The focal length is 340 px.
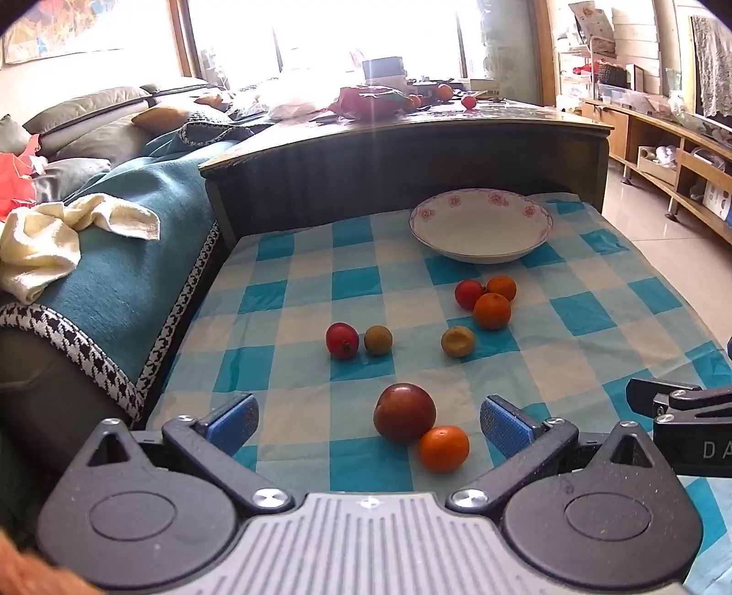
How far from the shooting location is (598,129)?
36.6 cm

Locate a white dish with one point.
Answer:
[481,247]

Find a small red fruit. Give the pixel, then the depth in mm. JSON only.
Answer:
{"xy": [342, 340], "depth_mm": 282}

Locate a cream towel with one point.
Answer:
(60,238)

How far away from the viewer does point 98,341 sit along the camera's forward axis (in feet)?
0.707

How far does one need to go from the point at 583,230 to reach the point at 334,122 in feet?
1.406

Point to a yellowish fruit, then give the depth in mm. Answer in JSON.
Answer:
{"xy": [457, 341], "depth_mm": 267}

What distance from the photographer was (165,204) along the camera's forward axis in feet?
1.139

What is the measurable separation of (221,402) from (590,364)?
31.3cm

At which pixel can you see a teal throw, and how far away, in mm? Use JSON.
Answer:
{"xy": [123, 256], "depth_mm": 269}

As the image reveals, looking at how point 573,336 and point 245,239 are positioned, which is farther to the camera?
point 245,239

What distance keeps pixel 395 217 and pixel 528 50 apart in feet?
9.194

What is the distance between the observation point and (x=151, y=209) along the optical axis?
12.86 inches

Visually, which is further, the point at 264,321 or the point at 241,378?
the point at 264,321

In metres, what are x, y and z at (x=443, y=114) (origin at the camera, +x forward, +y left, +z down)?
(0.431, -0.111, -0.300)

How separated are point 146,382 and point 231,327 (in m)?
0.110

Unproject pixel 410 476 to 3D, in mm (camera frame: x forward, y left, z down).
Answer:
(203, -27, 103)

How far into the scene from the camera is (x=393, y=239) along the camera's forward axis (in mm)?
433

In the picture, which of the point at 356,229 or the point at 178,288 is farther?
the point at 356,229

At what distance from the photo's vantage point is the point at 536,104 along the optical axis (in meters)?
2.165

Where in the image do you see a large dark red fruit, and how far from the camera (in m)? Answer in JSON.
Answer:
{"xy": [404, 412], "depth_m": 0.209}

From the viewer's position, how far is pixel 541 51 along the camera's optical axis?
1.816 meters

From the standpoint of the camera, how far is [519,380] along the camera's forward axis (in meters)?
0.245
